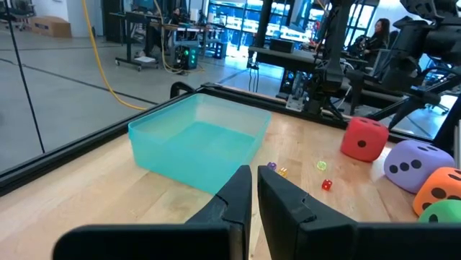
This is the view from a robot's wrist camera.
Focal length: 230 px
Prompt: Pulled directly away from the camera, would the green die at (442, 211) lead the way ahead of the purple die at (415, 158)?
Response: no

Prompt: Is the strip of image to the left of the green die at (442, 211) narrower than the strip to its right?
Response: no

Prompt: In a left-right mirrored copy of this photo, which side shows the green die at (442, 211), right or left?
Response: left

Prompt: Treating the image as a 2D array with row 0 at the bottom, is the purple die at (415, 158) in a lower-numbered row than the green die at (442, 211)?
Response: no

